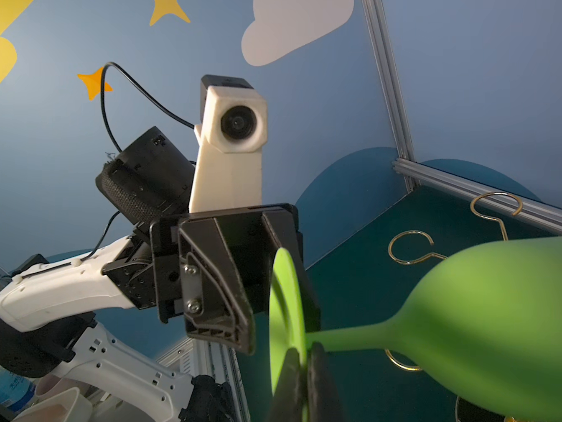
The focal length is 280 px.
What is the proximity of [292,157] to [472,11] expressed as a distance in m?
0.476

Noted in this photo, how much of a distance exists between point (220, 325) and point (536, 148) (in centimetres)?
66.1

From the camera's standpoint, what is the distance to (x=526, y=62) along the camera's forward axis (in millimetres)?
452

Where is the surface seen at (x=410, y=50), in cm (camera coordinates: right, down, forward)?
(32.3, -37.2, 66.3)

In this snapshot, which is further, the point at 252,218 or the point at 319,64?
the point at 319,64

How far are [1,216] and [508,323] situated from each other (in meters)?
0.827

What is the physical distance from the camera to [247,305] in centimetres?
14.0

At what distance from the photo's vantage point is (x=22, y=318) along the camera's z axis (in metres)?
0.378

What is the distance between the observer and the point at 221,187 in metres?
0.184

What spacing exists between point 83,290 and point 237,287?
0.285m

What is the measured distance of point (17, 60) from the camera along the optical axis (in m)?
0.531

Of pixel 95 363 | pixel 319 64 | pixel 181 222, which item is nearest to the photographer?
pixel 181 222

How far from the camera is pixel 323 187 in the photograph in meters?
0.834

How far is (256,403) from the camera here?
601mm

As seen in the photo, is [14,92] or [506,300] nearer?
[506,300]

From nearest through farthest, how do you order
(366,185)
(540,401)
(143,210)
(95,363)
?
(540,401), (143,210), (95,363), (366,185)

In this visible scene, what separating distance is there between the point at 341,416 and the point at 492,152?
0.731m

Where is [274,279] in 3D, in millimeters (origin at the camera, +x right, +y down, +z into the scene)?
(-2, 27, 124)

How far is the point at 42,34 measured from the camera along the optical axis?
1.733 feet

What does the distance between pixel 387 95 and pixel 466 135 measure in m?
0.244

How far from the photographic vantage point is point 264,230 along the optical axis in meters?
0.182

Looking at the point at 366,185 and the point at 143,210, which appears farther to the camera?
the point at 366,185

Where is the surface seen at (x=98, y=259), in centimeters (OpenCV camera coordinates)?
(-20.1, 4.9, 32.9)
